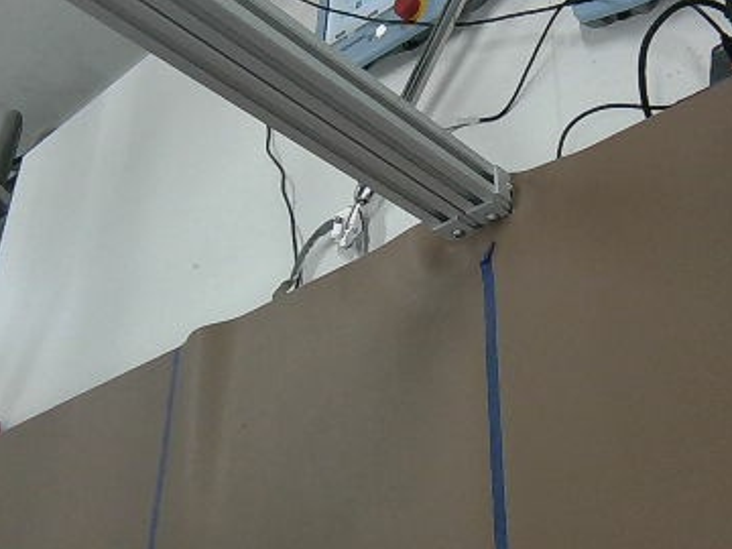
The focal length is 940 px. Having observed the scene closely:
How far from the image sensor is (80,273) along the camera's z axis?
4.800ft

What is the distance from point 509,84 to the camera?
0.912 m

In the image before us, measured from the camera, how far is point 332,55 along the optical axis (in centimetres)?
58.4

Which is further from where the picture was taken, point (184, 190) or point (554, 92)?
point (184, 190)

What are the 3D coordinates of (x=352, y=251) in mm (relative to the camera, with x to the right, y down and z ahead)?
(-13, -24, 990)

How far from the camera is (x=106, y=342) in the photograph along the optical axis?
1.316 metres

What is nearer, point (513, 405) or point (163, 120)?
point (513, 405)

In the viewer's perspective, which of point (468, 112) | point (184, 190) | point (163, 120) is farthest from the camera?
point (163, 120)

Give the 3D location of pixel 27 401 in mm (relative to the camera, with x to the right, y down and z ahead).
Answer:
(-492, 186, 1423)

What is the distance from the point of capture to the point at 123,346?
50.33 inches

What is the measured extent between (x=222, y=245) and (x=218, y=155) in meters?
0.157

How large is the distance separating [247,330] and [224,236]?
0.338 meters

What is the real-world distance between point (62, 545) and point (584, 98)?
681 mm

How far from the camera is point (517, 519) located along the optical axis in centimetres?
58.4

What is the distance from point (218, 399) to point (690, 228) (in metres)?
0.474

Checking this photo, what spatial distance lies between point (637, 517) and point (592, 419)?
0.227 feet

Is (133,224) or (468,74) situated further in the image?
(133,224)

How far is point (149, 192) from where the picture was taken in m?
1.401

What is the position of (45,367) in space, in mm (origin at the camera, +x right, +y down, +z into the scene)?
(-466, 136, 1424)

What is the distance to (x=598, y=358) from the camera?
58.6cm

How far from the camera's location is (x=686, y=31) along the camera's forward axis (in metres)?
0.769

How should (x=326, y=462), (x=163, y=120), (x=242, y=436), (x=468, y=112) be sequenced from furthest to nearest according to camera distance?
(x=163, y=120) → (x=468, y=112) → (x=242, y=436) → (x=326, y=462)

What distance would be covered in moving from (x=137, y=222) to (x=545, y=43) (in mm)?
720
